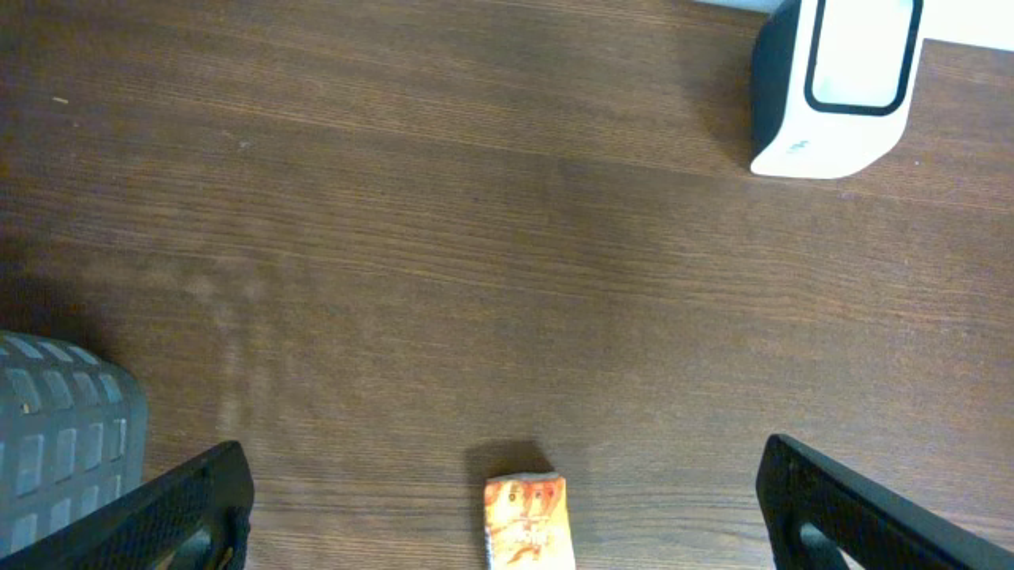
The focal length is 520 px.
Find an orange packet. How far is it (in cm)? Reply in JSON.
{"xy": [526, 496], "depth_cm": 33.0}
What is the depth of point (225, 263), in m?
0.357
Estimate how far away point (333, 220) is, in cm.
36.9
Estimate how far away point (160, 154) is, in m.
0.362
